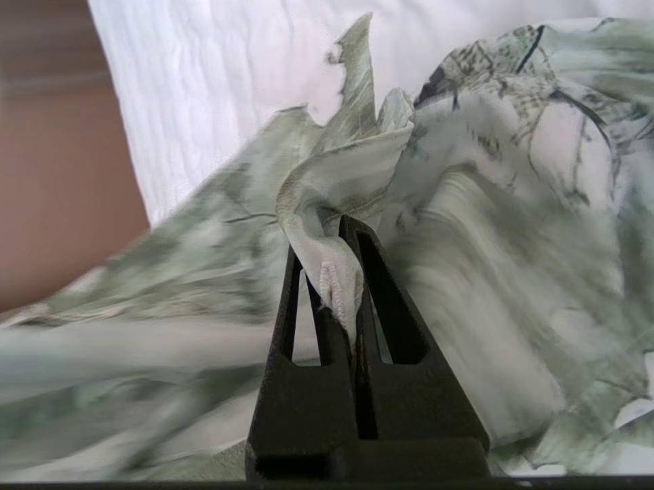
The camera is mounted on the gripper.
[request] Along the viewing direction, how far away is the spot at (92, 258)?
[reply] I'd say 61 inches.
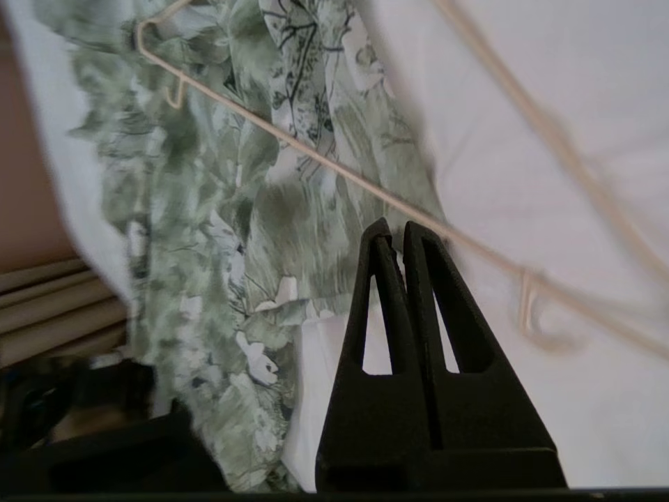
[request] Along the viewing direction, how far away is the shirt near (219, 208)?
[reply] I'd say 14 inches.
